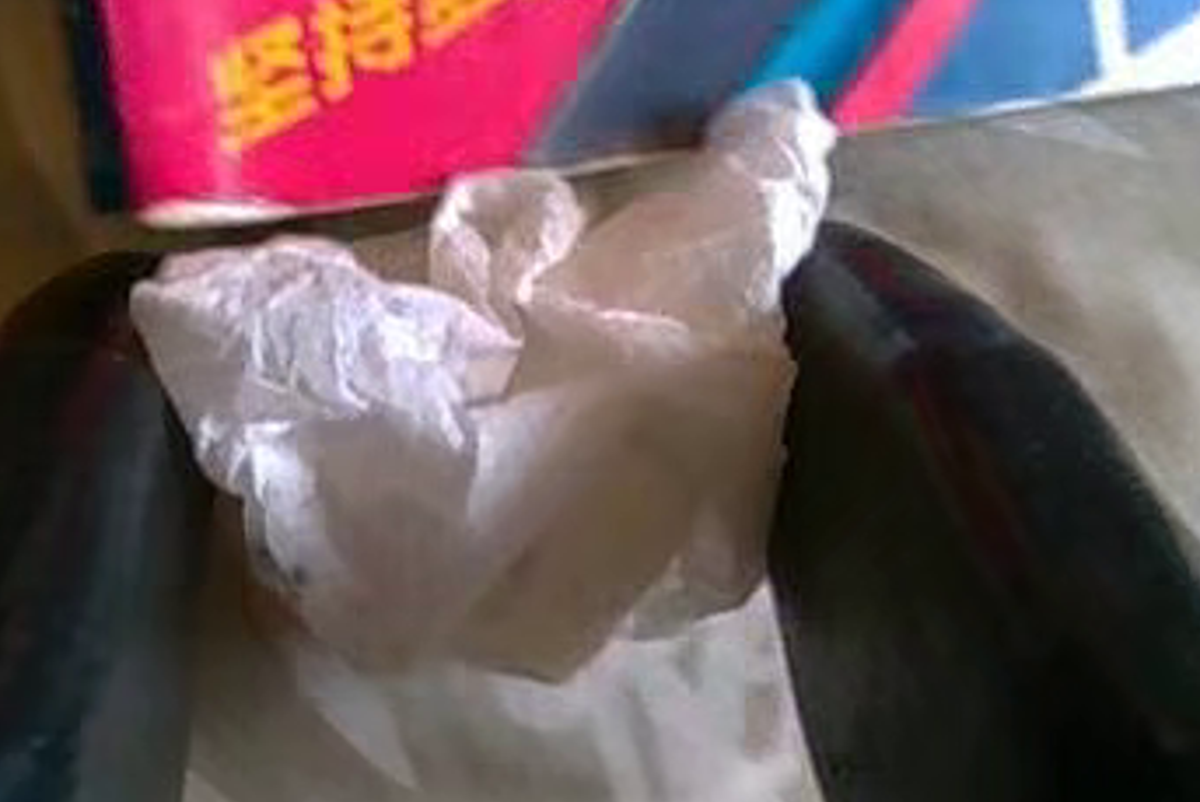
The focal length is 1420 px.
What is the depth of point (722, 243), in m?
0.09
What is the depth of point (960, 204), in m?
0.10
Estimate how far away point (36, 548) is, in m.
0.07
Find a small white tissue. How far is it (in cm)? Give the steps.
Position in the image: (502, 460)
Endpoints: (471, 180), (601, 642)
Size in the image = sqrt((601 - 471)^2 + (642 - 180)^2) = 480 px
Real size: about 3.2 cm
Depth = focal length * real size / size in the image = 1420 * 3.2 / 480 = 9.5 cm
